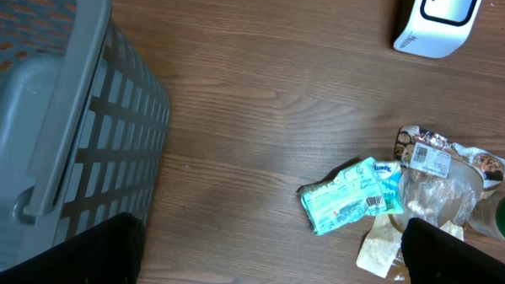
Q1. What left-right and up-down translation of the end effector aligns it with the white barcode scanner located at column 435, row 25, leaving depth alone? Answer in a sentence.
A1. I'd say 229 mm to the right and 40 mm up.

Q2. What left-right and up-down translation of the end effector aligns it with the grey basket located at column 72, row 114, leaving depth alone? Answer in a sentence.
A2. I'd say 105 mm to the left and 18 mm up.

Q3. Check whether the small bottle located at column 504, row 217 sits less than 540 mm away from the jaw tips.
A3. yes

Q4. If the end effector travels 500 mm straight along where it's pointed, does it stop short of the white barcode scanner located at column 435, row 25?
A4. no

Q5. How much reach is still needed along the approach axis to get level with the grey basket located at column 72, row 114? Tell me briefly.
A5. 63 mm or so.

